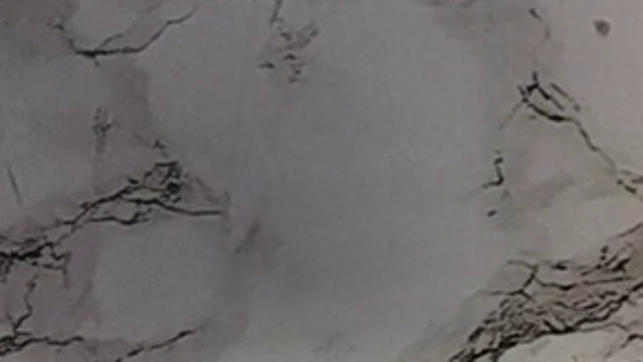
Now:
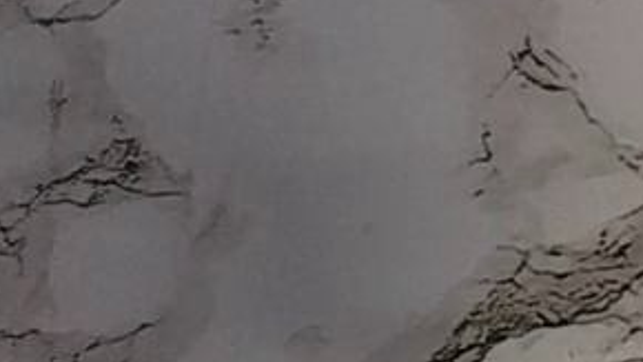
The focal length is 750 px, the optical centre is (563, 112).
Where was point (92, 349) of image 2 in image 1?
[133, 355]
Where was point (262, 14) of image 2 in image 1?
[294, 50]
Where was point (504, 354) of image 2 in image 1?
[514, 358]
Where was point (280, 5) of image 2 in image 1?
[310, 42]
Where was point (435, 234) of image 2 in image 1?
[452, 250]
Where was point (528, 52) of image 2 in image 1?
[536, 86]
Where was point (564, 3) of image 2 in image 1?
[568, 42]
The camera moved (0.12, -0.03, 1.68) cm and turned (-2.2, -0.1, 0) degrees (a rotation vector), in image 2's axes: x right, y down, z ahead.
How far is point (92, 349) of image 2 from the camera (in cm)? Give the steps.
Match in image 1: (133, 355)
Lens distortion: too large to triangulate
Estimated depth ~ 12.9 cm
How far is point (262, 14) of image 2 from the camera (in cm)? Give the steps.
Match in image 1: (294, 50)
Lens distortion: too large to triangulate
Estimated depth ~ 14.9 cm
